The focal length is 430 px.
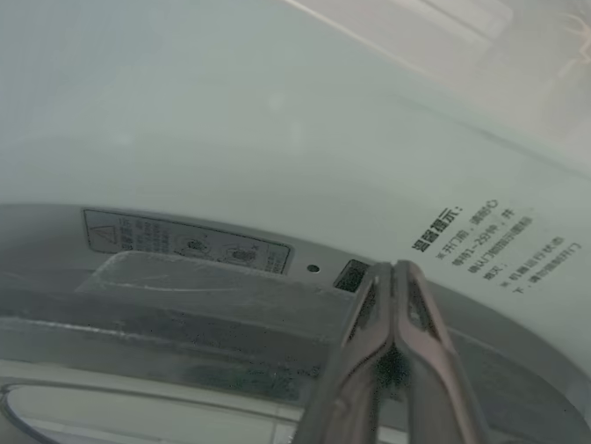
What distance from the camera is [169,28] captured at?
4.57 inches

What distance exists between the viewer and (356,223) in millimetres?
149

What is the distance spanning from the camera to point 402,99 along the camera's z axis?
11.5cm

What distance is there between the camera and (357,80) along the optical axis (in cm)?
11.4

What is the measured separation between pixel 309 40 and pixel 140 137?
63 mm

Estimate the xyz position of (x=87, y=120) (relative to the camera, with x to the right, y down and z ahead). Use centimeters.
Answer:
(-6.0, -3.0, 14.3)

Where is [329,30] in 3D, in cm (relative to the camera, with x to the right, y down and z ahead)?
(0.8, -4.8, 10.9)

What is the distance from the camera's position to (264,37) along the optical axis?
0.112 metres

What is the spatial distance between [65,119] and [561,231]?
160mm

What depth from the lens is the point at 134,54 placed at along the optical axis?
123mm

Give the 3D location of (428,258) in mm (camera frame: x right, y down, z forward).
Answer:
(48, 14, 154)

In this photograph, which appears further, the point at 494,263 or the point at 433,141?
the point at 494,263

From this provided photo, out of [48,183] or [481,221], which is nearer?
[481,221]

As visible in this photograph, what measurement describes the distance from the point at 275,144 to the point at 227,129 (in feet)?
0.047

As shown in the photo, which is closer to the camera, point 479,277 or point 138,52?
point 138,52

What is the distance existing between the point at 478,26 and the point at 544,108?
41mm

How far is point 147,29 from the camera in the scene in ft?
0.386

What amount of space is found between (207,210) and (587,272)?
0.450 ft

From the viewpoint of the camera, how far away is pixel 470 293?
16.1cm

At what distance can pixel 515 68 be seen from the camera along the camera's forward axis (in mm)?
138

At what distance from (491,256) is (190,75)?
4.42 inches
